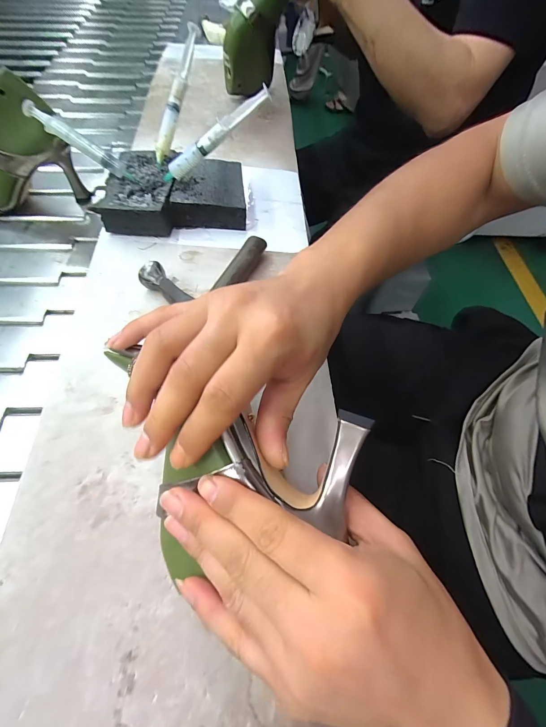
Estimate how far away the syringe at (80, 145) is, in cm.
35.2
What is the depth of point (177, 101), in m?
0.36
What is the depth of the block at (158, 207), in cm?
38.4
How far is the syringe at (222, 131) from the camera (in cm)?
33.5
